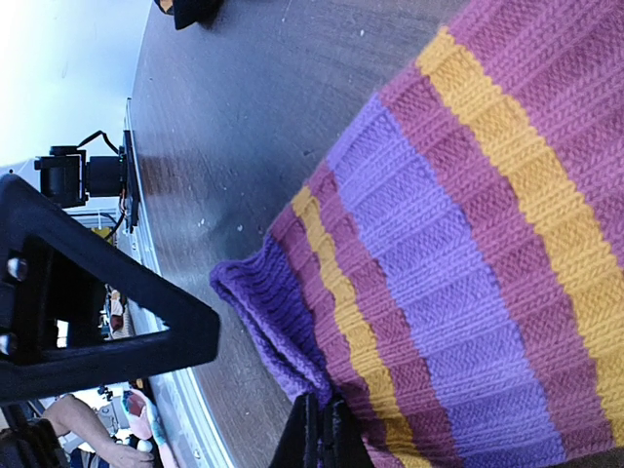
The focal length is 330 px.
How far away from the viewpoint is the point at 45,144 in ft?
1.662

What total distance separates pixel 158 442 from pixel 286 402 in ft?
1.546

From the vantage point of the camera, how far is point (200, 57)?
7.19 inches

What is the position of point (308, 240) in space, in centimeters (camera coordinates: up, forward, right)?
(-0.2, 9.4, -0.2)

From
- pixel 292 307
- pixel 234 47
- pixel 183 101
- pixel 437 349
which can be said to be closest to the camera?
pixel 437 349

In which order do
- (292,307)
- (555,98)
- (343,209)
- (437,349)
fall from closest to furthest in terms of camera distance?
(555,98), (437,349), (343,209), (292,307)

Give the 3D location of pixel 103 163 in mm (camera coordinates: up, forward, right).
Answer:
(99, 403, -308)

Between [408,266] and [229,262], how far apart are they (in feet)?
0.232

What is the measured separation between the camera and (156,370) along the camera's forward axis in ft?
0.270

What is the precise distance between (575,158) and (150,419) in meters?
0.600

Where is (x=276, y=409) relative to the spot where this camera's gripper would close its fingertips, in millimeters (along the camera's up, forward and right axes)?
(-22, 36, -19)

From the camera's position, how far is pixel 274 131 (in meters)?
0.114

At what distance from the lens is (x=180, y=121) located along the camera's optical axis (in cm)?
21.4

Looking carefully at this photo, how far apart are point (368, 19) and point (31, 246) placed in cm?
11.4

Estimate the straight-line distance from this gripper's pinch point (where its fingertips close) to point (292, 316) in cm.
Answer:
3.1

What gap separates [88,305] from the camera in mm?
124

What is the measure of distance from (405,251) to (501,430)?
42 mm

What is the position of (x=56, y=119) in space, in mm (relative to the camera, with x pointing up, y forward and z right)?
(223, 487, -517)

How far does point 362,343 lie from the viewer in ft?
0.250

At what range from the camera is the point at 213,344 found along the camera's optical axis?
0.303 feet

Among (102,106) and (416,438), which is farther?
(102,106)

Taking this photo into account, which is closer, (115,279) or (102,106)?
(115,279)

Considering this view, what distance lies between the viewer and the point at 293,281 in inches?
4.01

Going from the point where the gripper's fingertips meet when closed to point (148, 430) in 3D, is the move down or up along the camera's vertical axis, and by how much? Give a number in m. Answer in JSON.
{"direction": "down", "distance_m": 0.291}

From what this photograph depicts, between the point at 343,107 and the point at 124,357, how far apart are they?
0.093 m

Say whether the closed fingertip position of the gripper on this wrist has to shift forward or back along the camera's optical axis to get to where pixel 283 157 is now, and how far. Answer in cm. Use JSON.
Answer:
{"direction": "forward", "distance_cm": 1.8}

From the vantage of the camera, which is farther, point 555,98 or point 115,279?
point 115,279
